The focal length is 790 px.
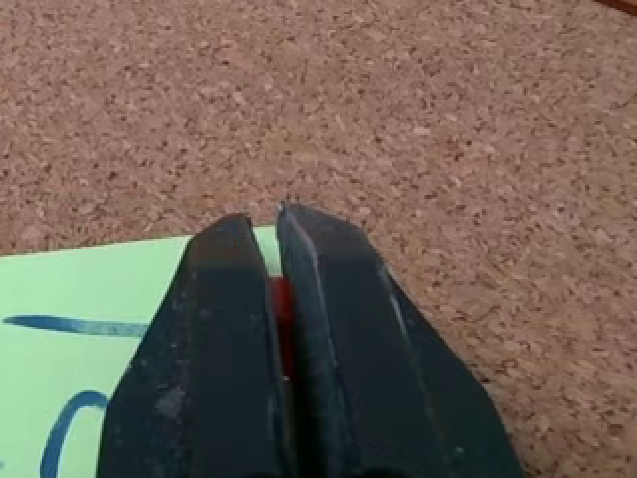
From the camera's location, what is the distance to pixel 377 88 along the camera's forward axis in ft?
0.45

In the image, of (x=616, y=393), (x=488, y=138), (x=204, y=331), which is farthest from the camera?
(x=488, y=138)

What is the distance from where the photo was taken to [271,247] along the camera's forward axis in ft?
0.38

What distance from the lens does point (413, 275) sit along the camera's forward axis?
11.6 centimetres

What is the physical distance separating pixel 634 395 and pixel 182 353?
6.2 centimetres

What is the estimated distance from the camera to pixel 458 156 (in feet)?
0.42

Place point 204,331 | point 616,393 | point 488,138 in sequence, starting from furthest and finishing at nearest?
point 488,138 > point 616,393 > point 204,331

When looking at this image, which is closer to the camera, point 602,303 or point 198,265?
point 198,265

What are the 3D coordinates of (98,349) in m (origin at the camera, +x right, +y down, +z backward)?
(-0.030, 0.015, -0.107)

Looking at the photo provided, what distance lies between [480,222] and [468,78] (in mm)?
31

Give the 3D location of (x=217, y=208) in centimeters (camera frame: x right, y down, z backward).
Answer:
(-1.6, -0.5, -12.2)

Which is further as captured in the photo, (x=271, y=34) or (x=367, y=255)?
(x=271, y=34)

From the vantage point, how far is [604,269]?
0.12 meters

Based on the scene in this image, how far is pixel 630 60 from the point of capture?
0.469 feet

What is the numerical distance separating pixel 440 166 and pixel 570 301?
1.11 inches

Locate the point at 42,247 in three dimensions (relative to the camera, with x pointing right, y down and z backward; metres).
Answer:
(-0.042, 0.002, -0.117)

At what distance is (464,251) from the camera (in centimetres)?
11.9

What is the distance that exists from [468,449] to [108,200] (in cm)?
7.4

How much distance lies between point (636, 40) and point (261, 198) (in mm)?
75

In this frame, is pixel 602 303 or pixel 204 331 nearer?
pixel 204 331

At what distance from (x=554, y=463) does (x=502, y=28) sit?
3.15 inches

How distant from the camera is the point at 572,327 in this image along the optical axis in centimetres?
11.2

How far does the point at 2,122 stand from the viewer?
13.1 cm
